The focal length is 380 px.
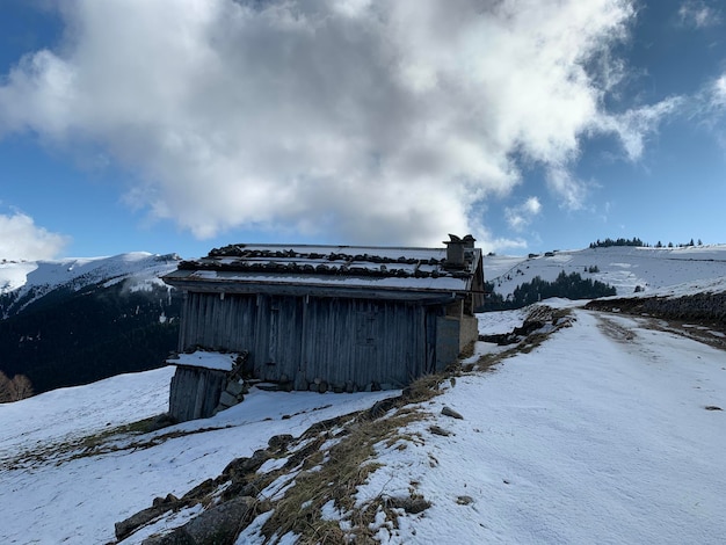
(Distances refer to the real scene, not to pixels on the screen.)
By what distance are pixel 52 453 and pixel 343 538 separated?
14.4 meters

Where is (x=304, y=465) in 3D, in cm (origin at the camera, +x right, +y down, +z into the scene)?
(-75, 248, 486)

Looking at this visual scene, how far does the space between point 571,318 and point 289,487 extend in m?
19.3

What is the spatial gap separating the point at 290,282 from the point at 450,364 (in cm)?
614

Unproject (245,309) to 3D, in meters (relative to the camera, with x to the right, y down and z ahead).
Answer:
(-4.50, 1.40, 14.48)

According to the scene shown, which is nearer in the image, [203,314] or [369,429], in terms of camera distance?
[369,429]

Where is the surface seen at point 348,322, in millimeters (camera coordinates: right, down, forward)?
(-524, 1823, 13680)

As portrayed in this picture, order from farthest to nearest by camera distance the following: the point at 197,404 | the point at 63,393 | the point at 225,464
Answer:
the point at 63,393, the point at 197,404, the point at 225,464

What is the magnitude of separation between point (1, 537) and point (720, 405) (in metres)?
13.4

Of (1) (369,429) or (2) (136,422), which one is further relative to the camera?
(2) (136,422)

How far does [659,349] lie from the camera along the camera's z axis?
11375 millimetres

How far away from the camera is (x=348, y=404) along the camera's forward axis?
36.4 ft

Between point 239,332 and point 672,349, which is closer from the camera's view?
point 672,349

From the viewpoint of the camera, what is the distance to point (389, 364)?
13.3 m

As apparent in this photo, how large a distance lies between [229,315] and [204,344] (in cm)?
155

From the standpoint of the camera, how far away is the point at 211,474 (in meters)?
7.35

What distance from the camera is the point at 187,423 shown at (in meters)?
12.7

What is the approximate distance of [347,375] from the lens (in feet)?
44.2

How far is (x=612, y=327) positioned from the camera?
1681cm

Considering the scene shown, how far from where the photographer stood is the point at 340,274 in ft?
45.9

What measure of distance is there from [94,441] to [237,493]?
1160 cm

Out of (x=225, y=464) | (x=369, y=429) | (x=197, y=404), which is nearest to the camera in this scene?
(x=369, y=429)

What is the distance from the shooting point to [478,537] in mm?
2783
